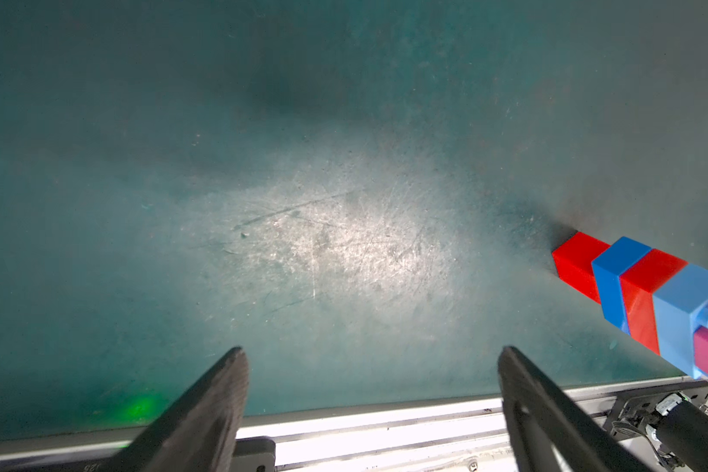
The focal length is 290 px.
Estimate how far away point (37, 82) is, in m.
0.12
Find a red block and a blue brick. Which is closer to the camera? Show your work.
Red block: at (573, 257), depth ~ 23.1 cm
Blue brick: at (628, 251), depth ~ 19.6 cm
Depths: 19.6 < 23.1
Answer: blue brick
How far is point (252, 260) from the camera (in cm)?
17.3
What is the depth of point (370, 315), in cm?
20.9
